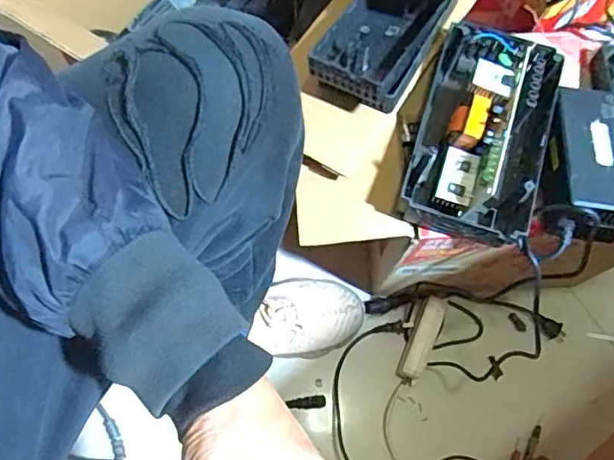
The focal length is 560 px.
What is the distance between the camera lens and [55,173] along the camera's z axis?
286mm

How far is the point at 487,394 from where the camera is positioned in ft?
2.615

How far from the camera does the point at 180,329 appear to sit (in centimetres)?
27.9

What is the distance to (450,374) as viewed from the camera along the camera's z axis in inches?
31.51

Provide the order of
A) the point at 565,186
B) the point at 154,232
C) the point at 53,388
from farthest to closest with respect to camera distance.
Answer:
the point at 565,186 → the point at 53,388 → the point at 154,232

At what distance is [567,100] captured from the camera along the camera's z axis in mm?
579

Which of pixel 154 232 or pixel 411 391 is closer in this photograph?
pixel 154 232

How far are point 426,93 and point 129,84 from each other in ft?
1.265

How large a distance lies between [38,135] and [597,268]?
72.9 cm

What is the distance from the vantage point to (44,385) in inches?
13.56

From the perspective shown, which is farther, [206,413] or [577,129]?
[577,129]

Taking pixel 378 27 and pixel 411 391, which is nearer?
pixel 378 27

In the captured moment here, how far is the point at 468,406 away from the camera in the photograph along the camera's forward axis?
2.585ft

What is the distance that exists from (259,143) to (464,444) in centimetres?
58.0

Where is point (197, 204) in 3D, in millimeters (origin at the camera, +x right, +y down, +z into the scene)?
(-69, -15, 357)

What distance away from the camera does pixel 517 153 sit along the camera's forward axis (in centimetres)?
60.7

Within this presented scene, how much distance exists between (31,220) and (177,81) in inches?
4.95

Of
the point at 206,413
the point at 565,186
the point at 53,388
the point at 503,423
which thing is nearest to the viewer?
the point at 206,413

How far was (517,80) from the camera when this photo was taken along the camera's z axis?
54.6cm

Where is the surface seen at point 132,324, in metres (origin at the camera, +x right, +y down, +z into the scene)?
(-0.088, 0.048, 0.279)

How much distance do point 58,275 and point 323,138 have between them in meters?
0.375

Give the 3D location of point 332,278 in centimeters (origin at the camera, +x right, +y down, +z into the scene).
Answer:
(3.8, 7.4, 83.5)

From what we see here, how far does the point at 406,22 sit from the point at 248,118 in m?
0.342
